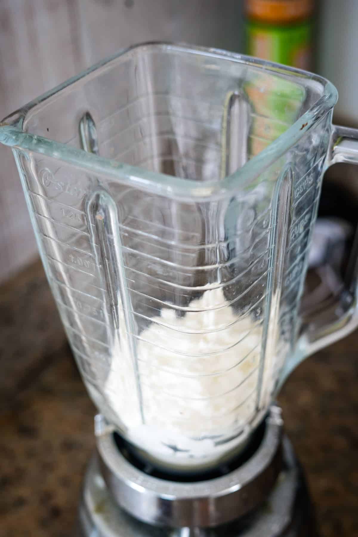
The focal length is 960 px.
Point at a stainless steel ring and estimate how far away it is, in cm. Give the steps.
Pixel: (198, 493)
Endpoints: (112, 493), (277, 474)
Apparent size = √((277 − 112)² + (493 − 474)²) = 166 px
Real size ≈ 10.0 cm
Depth = focal length × real size / apparent size = 960 × 10.0 / 166 = 57.8 cm
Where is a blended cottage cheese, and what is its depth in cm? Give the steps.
Pixel: (187, 382)
Endpoints: (145, 451), (232, 309)
Apparent size = √((232 − 145)² + (451 − 309)²) = 167 px
Real size ≈ 9.3 cm
Depth = focal length × real size / apparent size = 960 × 9.3 / 167 = 53.5 cm
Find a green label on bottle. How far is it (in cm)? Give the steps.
Pixel: (281, 43)
Endpoints: (246, 36), (311, 50)
Apparent size = √((311 − 246)² + (50 − 36)²) = 66 px
Real size ≈ 5.8 cm
Depth = focal length × real size / apparent size = 960 × 5.8 / 66 = 84.4 cm
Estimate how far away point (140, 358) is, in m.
0.530
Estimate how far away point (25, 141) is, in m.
0.478
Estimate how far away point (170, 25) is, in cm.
82.8
